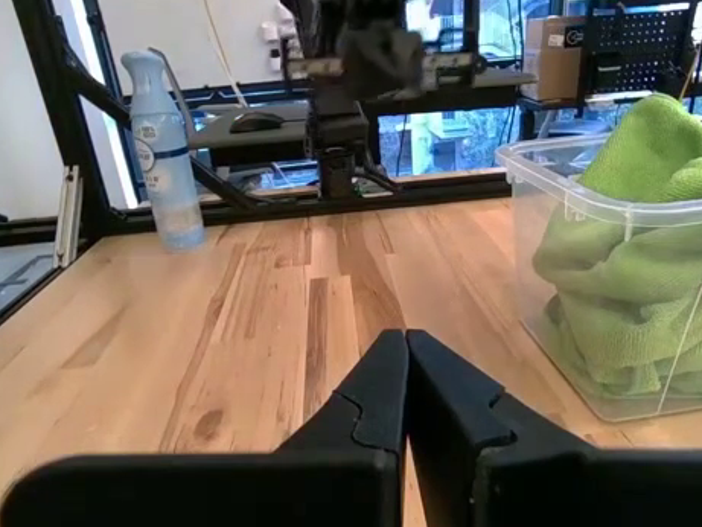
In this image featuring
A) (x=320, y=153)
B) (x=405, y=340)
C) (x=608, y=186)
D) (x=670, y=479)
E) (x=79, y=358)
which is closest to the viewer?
(x=670, y=479)

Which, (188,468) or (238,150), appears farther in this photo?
(238,150)

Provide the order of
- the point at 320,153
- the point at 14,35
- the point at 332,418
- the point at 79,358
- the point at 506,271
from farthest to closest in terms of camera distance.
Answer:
the point at 14,35 → the point at 320,153 → the point at 506,271 → the point at 79,358 → the point at 332,418

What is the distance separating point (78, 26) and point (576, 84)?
2.773 metres

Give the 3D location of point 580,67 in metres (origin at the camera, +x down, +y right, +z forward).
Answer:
(-0.923, 1.085, 2.293)

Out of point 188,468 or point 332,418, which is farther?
point 332,418

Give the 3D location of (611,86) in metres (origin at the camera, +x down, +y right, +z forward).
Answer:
(-0.856, 1.256, 2.336)

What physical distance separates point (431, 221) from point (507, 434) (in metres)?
0.636

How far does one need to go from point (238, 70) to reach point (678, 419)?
12.262ft

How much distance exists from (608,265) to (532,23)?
2458 millimetres

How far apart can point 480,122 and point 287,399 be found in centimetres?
329.3

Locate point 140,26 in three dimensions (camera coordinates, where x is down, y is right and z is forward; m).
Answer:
(-1.535, -1.361, 3.230)

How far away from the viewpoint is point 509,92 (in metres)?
1.112

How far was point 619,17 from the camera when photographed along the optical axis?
220.7cm

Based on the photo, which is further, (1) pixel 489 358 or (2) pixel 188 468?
(1) pixel 489 358

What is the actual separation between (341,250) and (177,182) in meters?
0.225

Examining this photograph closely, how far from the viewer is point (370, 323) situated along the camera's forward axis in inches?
17.71

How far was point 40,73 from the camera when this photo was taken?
0.645 metres

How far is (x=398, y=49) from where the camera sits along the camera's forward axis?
0.429m

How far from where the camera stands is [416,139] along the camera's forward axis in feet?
11.112

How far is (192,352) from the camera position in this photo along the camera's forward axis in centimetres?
43.4

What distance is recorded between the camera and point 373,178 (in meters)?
0.771

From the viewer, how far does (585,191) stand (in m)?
0.276
